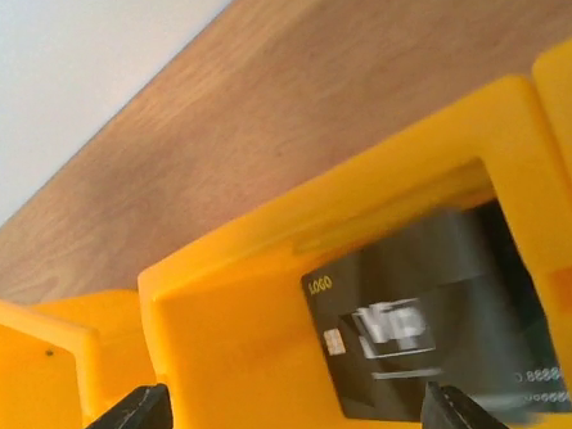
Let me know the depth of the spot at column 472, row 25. Somewhere near 157 millimetres.
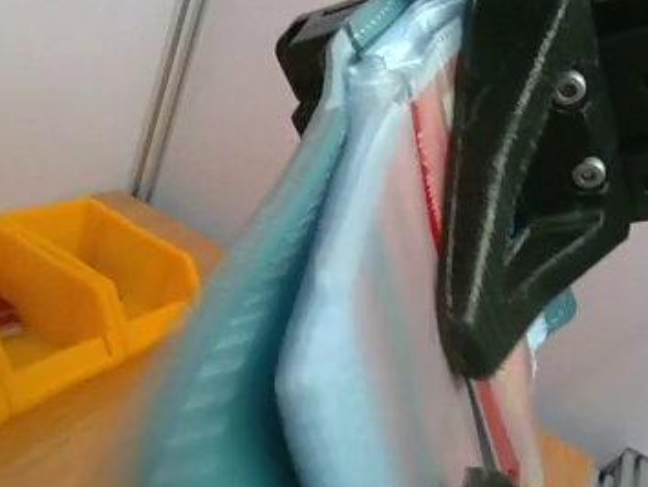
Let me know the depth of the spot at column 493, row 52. Somewhere near 135 millimetres.
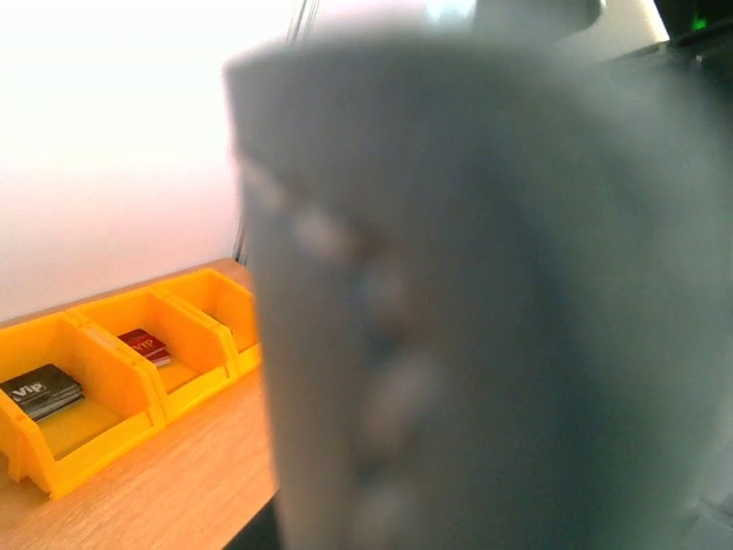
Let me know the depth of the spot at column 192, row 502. Somewhere near 447 millimetres.
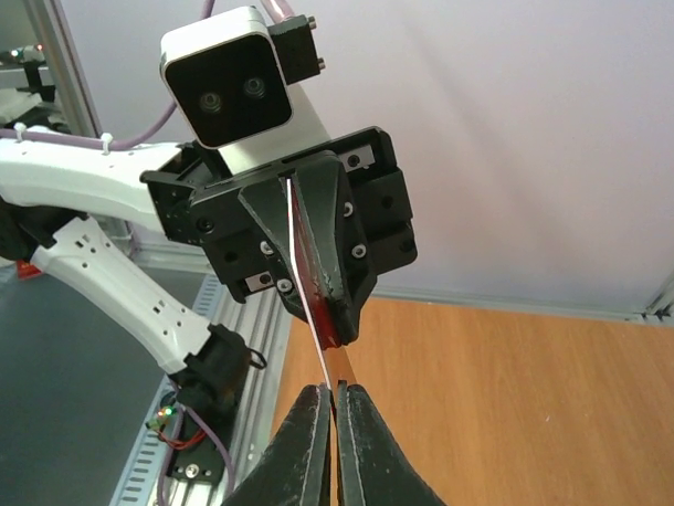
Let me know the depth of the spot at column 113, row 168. Somewhere near 330 millimetres.
